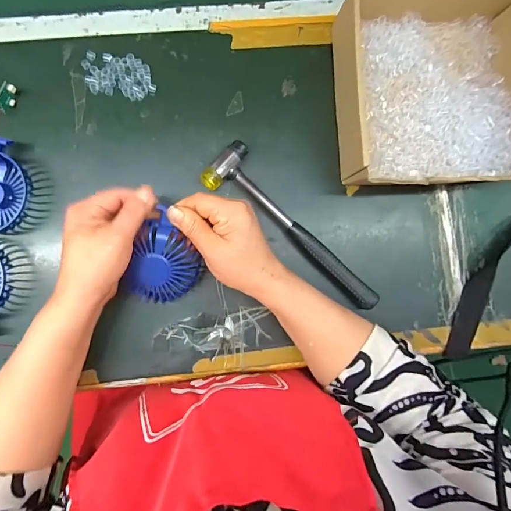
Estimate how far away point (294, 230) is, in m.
0.37
